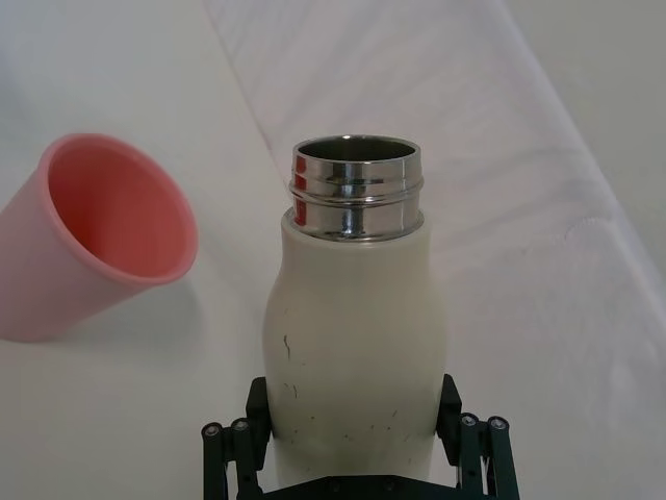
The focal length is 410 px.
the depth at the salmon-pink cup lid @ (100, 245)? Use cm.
approximately 20.0 centimetres
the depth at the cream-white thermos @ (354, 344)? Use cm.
approximately 12.2 centimetres
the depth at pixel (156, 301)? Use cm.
approximately 25.9 centimetres
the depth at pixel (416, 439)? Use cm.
approximately 14.4 centimetres
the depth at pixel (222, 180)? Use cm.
approximately 39.3 centimetres
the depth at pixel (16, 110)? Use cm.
approximately 23.6 centimetres
